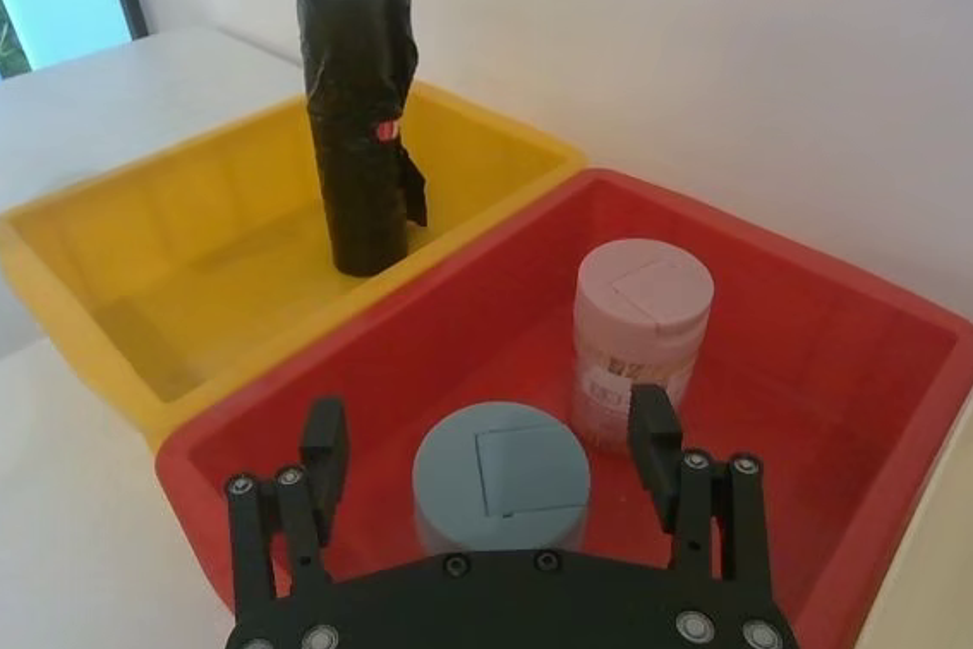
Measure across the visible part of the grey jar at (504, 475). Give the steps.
Physical size: about 4.8 cm
Edges: (412, 478), (589, 473)
Size in pixels = sqrt((589 - 412)^2 + (478 - 473)^2) = 177 px
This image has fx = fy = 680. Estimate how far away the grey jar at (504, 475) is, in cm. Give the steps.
Depth = focal length * physical size / size in pixels = 680 * 4.8 / 177 = 18.4 cm
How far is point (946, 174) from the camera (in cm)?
29.8
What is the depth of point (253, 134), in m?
0.38
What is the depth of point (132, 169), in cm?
33.8
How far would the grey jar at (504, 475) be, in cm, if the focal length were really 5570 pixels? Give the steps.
Depth = focal length * physical size / size in pixels = 5570 * 4.8 / 177 = 151.1 cm
